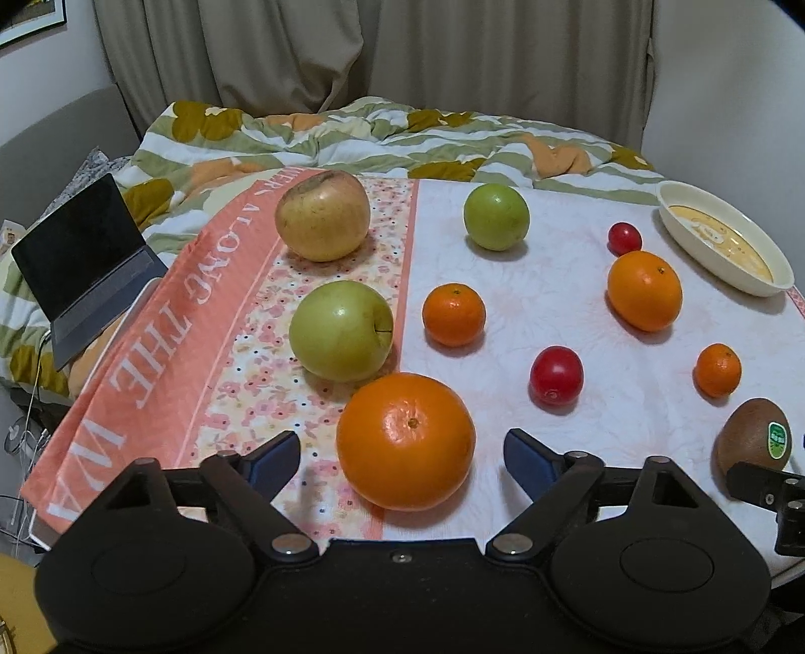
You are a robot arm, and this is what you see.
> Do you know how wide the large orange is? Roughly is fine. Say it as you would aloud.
Six centimetres
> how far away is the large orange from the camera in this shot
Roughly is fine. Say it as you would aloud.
Fourteen centimetres
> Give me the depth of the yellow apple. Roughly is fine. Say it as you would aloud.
Twenty-four centimetres
